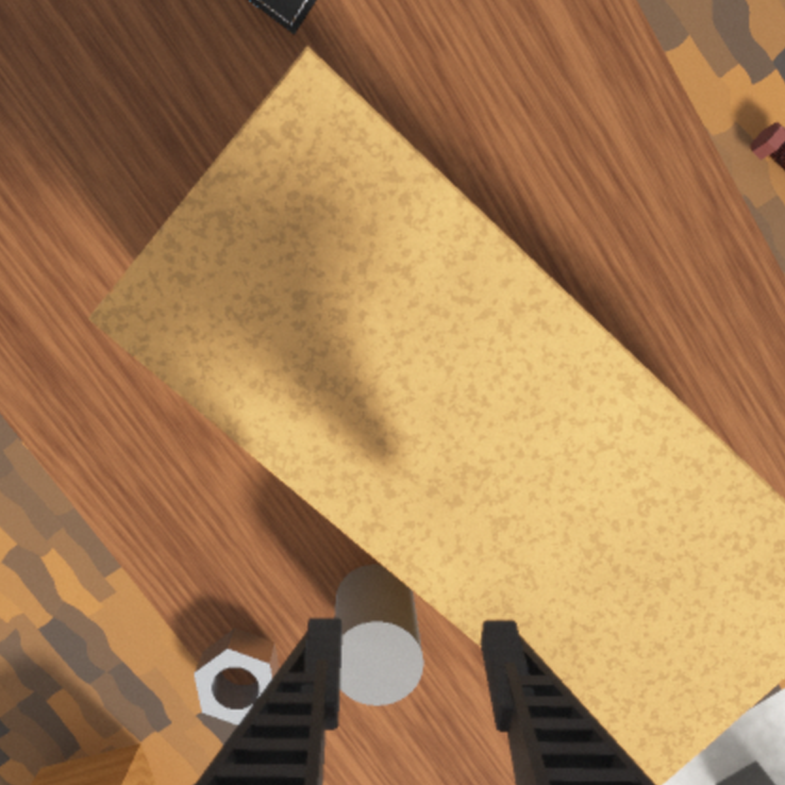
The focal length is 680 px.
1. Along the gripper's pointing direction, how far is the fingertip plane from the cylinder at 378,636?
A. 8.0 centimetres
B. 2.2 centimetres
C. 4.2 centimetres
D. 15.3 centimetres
C. 4.2 centimetres
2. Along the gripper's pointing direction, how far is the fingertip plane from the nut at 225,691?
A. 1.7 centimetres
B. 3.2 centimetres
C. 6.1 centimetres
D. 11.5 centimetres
C. 6.1 centimetres
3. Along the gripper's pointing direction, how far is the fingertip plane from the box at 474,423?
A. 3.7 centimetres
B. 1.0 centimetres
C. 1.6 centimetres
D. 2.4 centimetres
A. 3.7 centimetres
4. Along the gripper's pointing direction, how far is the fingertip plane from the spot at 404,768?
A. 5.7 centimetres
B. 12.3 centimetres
A. 5.7 centimetres
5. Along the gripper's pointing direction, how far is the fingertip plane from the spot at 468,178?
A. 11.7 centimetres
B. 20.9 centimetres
A. 11.7 centimetres
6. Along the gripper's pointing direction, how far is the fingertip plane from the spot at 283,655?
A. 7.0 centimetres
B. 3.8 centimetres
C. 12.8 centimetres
A. 7.0 centimetres
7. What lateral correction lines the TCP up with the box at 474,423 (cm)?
Right: 1.6 centimetres.
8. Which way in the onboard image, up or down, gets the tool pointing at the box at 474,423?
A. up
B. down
A. up
